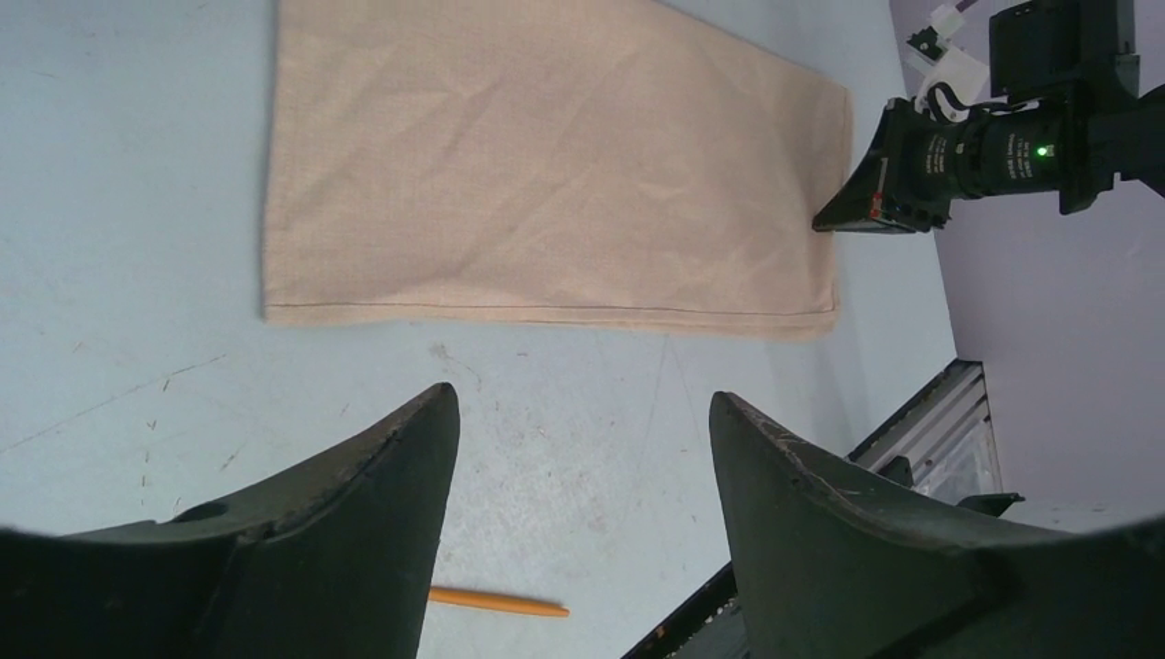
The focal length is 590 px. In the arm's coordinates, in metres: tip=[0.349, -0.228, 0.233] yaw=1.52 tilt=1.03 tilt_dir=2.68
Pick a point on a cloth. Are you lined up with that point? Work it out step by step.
Cloth: at (559, 161)
Spot straight below the gripper: (365, 372)
Gap right in the image ≈ 0.126 m
Gap up in the image ≈ 0.142 m
Image right, in the arm's axes = (cos(yaw), sin(yaw)) = (cos(1.52), sin(1.52)) = (0.051, 0.999)
Image up, in the arm's axes = (-sin(yaw), cos(yaw)) = (-0.999, 0.051)
Move = gap right × image right + gap up × image up = 0.126 × (0.051, 0.999) + 0.142 × (-0.999, 0.051) = (-0.135, 0.133) m
New position = tip + move = (0.349, -0.228) + (-0.135, 0.133) = (0.214, -0.095) m
Length of the move = √((-0.135)² + 0.133²) = 0.190 m
Lined up (within 0.02 m)? 0.190 ≥ 0.02, so no
